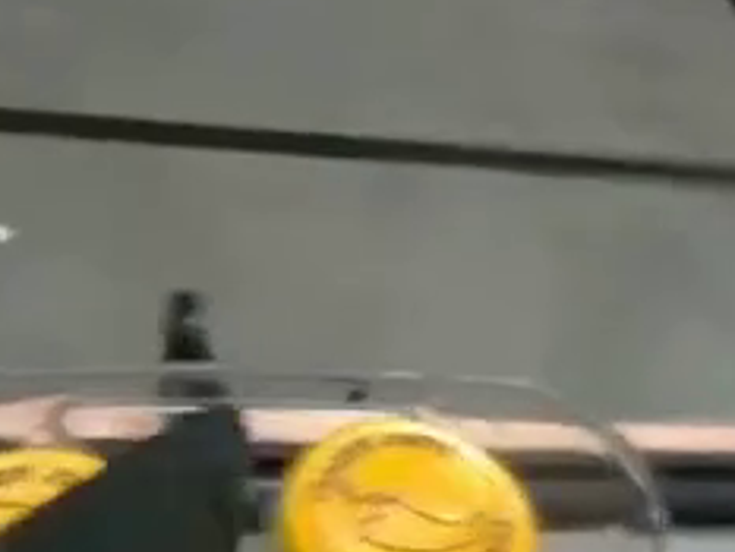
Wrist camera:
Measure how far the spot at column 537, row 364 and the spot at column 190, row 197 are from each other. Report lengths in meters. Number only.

0.6

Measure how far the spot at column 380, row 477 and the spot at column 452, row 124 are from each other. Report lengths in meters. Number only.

1.9

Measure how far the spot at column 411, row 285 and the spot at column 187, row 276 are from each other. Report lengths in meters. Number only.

0.4

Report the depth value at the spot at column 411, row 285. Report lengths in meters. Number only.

1.7

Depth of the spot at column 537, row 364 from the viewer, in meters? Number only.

1.6

